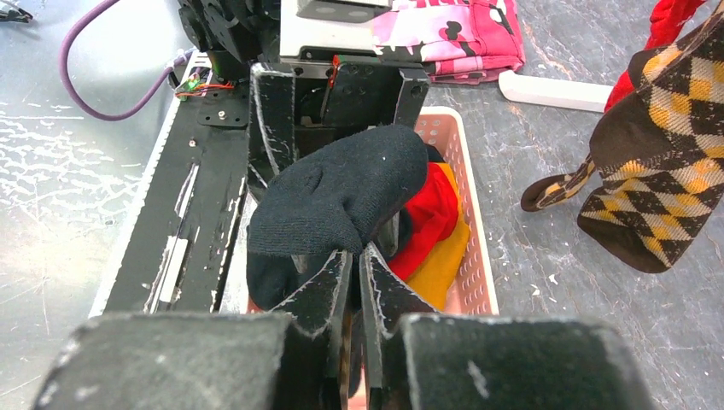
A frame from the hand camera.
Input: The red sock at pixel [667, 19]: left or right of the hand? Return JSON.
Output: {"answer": "right"}
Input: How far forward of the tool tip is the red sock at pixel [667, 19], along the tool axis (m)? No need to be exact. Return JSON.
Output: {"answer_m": 0.22}
